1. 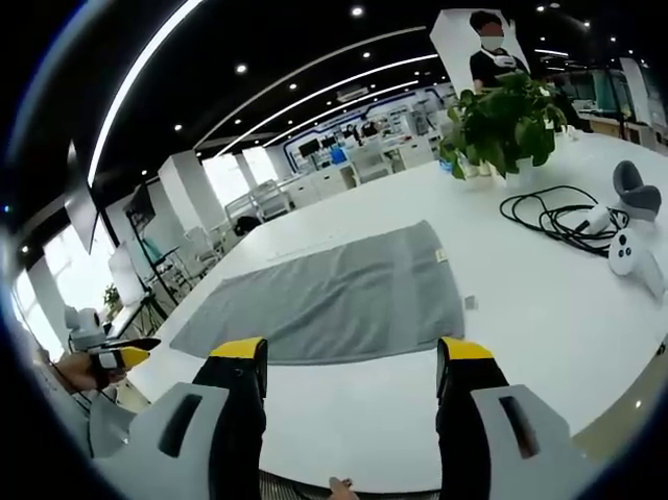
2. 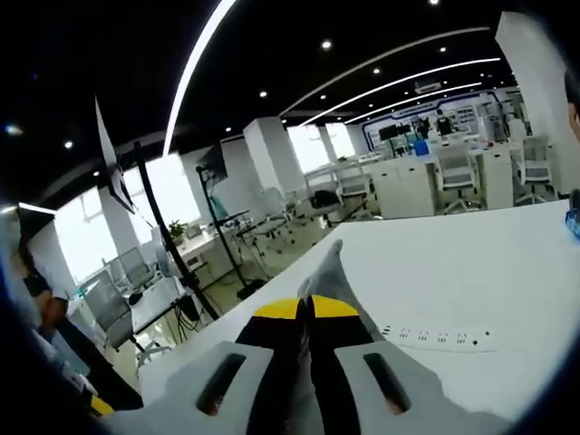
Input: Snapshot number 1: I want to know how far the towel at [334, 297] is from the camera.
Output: Around 0.39 m.
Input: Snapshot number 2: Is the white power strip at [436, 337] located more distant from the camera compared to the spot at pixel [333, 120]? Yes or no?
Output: no
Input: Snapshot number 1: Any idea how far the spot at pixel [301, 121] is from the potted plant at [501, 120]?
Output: 6.47 m or so.
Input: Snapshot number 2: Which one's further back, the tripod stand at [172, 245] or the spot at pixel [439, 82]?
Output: Looks like the spot at pixel [439, 82].
